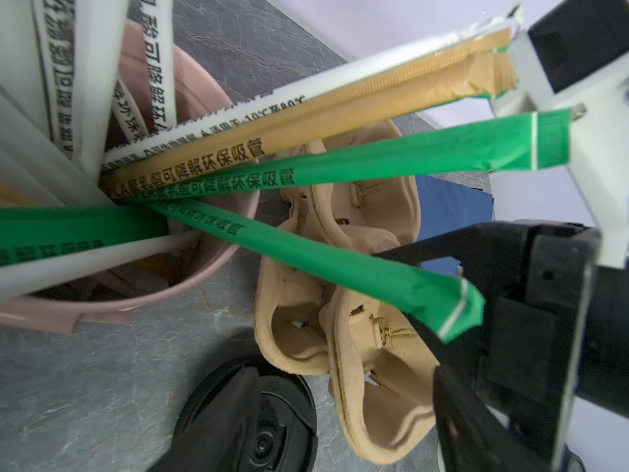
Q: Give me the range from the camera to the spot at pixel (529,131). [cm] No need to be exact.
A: It's roughly 7 centimeters from the lens.
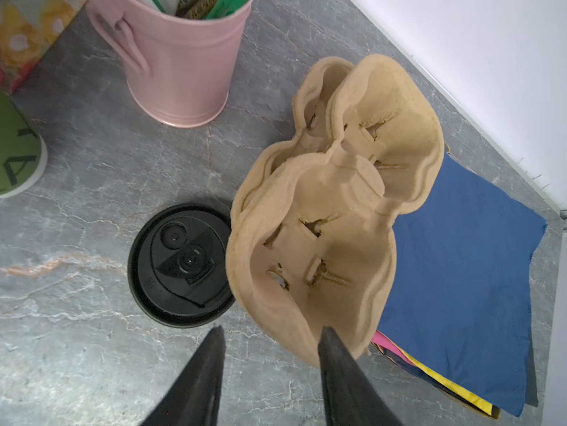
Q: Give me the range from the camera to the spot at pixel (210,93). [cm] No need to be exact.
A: It's roughly 18 centimeters from the lens.
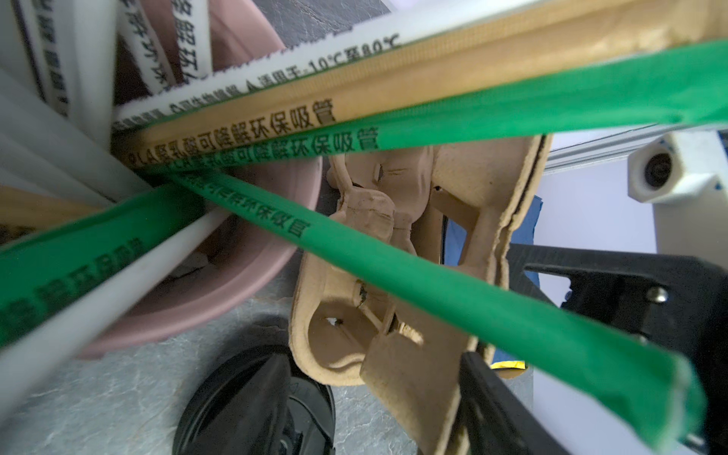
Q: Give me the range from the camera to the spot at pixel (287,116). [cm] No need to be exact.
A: It's roughly 7 centimeters from the lens.
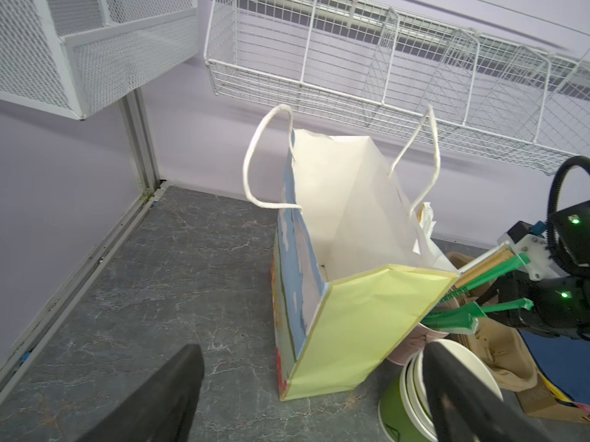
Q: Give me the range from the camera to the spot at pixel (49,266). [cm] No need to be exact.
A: It's roughly 42 centimeters from the lens.
